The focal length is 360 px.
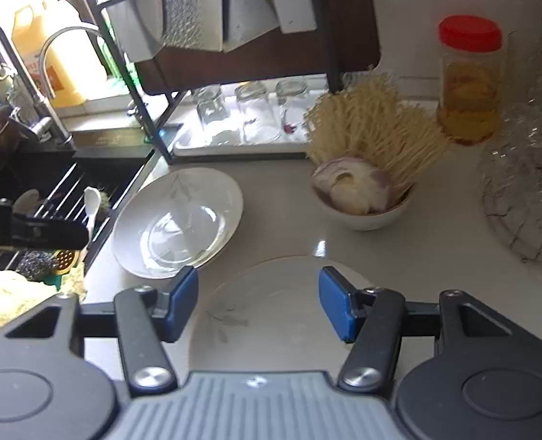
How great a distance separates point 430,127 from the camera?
0.356 m

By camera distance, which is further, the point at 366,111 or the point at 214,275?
the point at 214,275

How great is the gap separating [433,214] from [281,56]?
0.991 ft

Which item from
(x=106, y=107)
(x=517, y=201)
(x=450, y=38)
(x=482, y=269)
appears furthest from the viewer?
(x=106, y=107)

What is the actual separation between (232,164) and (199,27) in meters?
0.219

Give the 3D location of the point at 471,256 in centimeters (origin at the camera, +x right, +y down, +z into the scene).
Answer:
(22.6, 4.6, 35.4)

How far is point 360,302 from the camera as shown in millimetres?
95

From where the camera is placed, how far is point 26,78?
0.609 metres

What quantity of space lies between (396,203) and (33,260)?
2.059ft

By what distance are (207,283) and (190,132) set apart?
308 millimetres

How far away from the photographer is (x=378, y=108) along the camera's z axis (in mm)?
368

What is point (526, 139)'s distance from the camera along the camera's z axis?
27.8 centimetres

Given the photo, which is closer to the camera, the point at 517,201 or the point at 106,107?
the point at 517,201

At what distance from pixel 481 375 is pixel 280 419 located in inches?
1.47

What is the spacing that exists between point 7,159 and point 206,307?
32.50 inches

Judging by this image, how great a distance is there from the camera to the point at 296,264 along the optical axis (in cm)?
35.1

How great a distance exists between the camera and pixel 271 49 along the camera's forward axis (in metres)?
0.466

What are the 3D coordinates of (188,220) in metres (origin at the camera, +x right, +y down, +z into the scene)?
(-0.115, 0.001, 0.485)

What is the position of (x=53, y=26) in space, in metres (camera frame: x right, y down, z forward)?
(-0.507, -0.439, 0.619)

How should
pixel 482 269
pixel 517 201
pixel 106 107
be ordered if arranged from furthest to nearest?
pixel 106 107 > pixel 482 269 > pixel 517 201

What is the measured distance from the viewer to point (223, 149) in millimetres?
542

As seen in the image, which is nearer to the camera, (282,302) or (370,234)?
(282,302)

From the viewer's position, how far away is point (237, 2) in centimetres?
36.3
